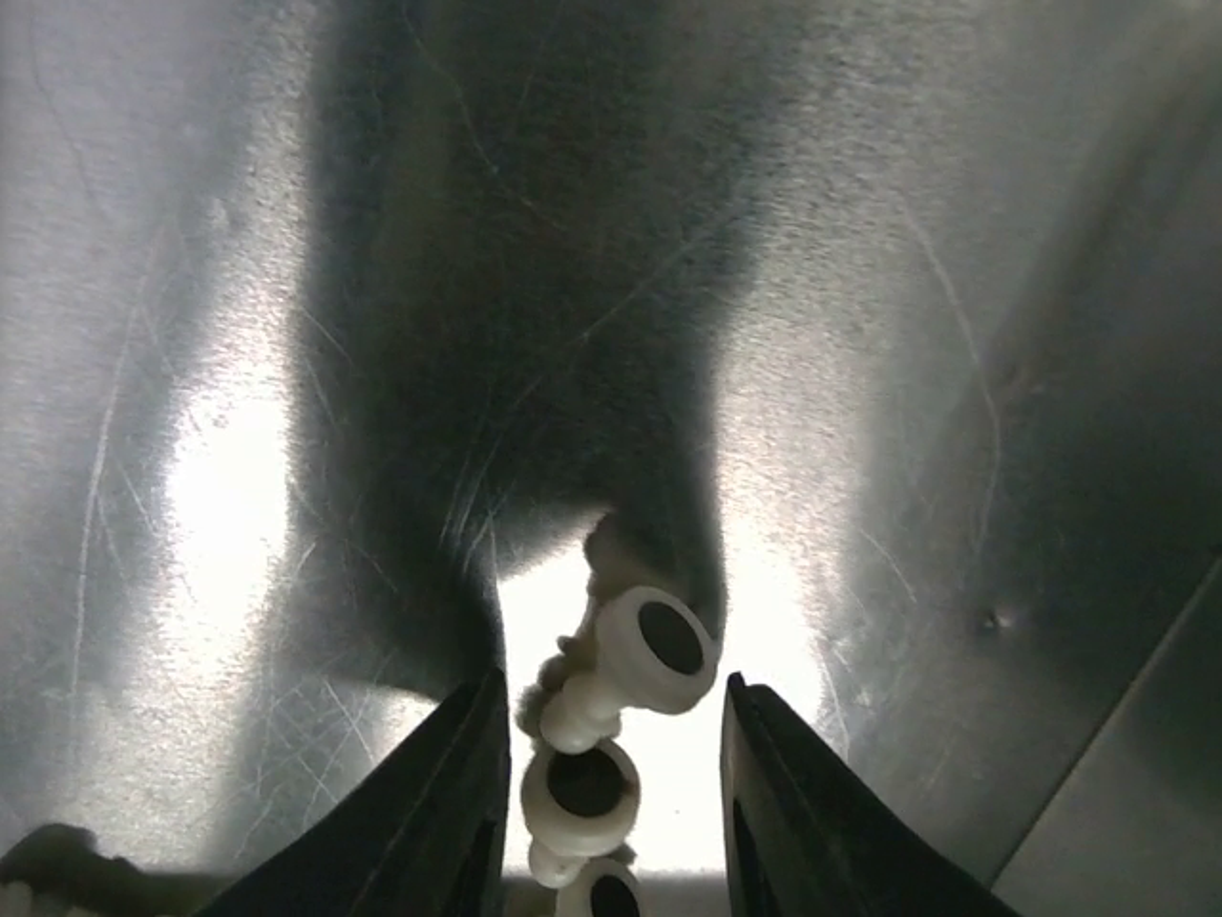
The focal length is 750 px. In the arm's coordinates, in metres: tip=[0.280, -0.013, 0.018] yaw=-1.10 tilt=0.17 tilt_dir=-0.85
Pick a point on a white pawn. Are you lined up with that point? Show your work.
White pawn: at (579, 797)
Spot straight below the gripper: (618, 722)
Offset right in the image ~ -0.005 m
Offset up in the image ~ -0.008 m
Image right, in the arm's axes = (cos(yaw), sin(yaw)) = (cos(-1.10), sin(-1.10)) = (0.454, -0.891)
Image up, in the arm's axes = (-sin(yaw), cos(yaw)) = (0.891, 0.454)
Move = offset right * image right + offset up * image up = -0.005 * (0.454, -0.891) + (-0.008) * (0.891, 0.454) = (-0.009, 0.001) m
New position = tip + move = (0.280, -0.013) + (-0.009, 0.001) = (0.271, -0.012) m
Length of the move = sqrt((-0.009)**2 + 0.001**2) = 0.009 m
Lined up (within 0.02 m)? 0.009 < 0.02, so yes
